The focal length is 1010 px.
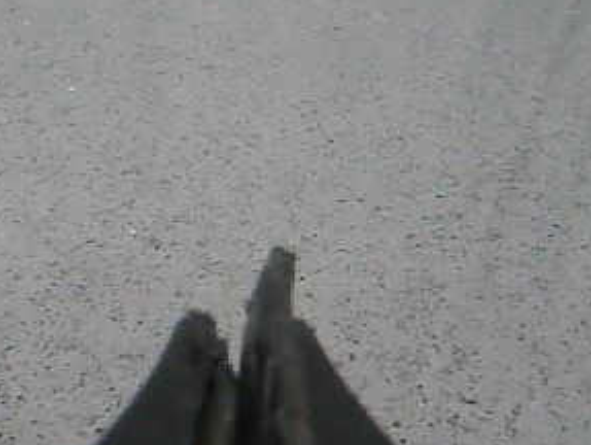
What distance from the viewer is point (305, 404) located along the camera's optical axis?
97mm

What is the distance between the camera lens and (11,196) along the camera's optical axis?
0.464m

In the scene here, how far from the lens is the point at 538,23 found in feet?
2.180

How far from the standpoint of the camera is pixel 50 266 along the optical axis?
0.420 m

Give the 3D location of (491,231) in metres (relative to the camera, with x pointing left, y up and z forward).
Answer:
(-0.087, -0.004, 0.455)

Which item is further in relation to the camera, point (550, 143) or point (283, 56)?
point (283, 56)

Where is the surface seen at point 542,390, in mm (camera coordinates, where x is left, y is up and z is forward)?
(-88, -59, 370)

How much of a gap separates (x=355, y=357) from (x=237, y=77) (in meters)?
0.247

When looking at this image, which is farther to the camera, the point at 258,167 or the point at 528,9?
the point at 528,9

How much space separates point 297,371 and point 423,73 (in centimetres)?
50.6

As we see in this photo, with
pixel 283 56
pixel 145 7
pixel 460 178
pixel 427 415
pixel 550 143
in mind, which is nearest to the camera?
pixel 427 415

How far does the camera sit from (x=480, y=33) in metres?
0.648

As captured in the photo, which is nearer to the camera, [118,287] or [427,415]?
[427,415]

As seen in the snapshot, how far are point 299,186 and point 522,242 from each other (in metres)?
0.105

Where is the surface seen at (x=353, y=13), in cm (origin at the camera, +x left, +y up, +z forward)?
(-3.8, 13.9, 66.8)

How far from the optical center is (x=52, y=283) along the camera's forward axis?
1.347ft

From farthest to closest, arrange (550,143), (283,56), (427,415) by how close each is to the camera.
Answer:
(283,56), (550,143), (427,415)

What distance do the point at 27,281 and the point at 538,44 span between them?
37.0 cm

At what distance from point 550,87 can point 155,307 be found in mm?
295

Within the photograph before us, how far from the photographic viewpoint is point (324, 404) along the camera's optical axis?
9.8 centimetres

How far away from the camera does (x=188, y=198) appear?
0.468 m

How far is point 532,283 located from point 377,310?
0.069 metres

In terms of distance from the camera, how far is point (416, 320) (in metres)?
0.400
